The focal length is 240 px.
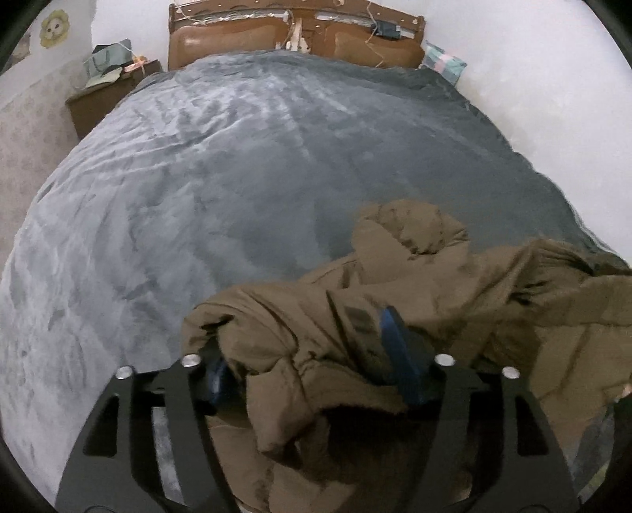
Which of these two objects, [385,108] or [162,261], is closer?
[162,261]

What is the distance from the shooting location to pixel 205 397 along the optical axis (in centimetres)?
5.7

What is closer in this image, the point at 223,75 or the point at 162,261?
the point at 162,261

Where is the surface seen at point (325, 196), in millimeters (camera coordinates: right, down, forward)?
(16, -99, 400)

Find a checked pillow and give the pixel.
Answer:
[443,63]

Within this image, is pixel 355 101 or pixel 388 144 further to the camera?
pixel 355 101

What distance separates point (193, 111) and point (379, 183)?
589 millimetres

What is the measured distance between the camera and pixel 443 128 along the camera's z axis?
723mm

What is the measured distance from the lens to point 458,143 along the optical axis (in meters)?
0.66

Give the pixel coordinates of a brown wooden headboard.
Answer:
(296,35)

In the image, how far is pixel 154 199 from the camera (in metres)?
0.34

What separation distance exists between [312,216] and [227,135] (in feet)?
1.05

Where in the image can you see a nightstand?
(106, 91)

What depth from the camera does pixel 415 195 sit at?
0.44m

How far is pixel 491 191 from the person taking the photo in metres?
0.52

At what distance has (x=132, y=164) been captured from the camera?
0.39m

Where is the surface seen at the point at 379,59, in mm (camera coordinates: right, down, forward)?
(417, -1279, 1163)

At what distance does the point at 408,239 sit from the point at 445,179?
0.31 metres

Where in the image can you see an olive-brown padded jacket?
(454, 283)

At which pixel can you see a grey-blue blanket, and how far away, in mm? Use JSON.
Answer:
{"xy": [236, 164], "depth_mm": 421}

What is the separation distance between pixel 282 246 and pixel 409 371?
0.27m

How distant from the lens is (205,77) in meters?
0.79
